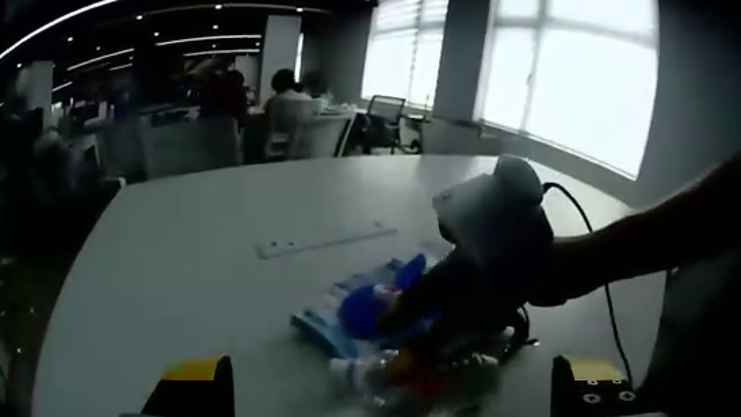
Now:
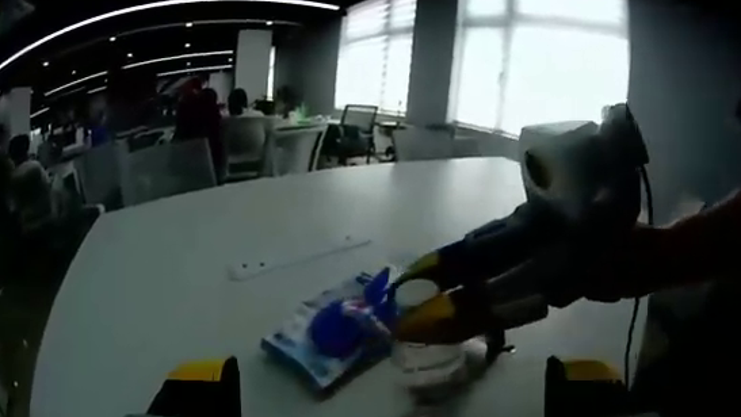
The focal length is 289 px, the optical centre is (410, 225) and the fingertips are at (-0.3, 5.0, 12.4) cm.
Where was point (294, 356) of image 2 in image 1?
[324, 335]
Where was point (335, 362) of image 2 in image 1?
[364, 343]
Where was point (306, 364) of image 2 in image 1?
[336, 344]
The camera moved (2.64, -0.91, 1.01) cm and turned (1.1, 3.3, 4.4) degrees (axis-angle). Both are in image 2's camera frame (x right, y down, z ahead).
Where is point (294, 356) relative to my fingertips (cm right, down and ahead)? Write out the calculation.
In image 1: (324, 335)
Lens distortion: too large to triangulate
Depth ≈ 30.8 cm
Right of the camera ≈ -14.2 cm
Down from the camera ≈ 16.2 cm
From the fingertips = (right, down, depth) - fingertips = (-14.2, 16.2, 30.8) - (-0.3, 5.0, 12.4) = (-13.9, 11.2, 18.4) cm
Would the fingertips close on that exact spot? no
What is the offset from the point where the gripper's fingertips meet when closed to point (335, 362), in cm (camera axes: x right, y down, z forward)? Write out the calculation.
In image 1: (364, 343)
Lens distortion: too large to triangulate
Depth ≈ 31.1 cm
Right of the camera ≈ -9.0 cm
Down from the camera ≈ 16.5 cm
From the fingertips = (right, down, depth) - fingertips = (-9.0, 16.5, 31.1) - (-0.3, 5.0, 12.4) = (-8.7, 11.5, 18.7) cm
Would the fingertips close on that exact spot? no
